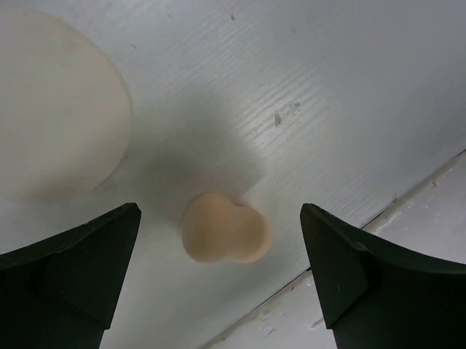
So how far away from us is the peach egg-shaped sponge @ (224, 230) in this picture? Roughly is fine. 16 cm
Let's figure out how wide the peach egg-shaped sponge @ (224, 230) is. Roughly is fine. 4 cm
Next: overall length of the peach egg-shaped sponge @ (224, 230). Roughly is fine. 6 cm
In this picture, how far from the camera is the cream round puff @ (51, 108)? Roughly is fine. 14 cm
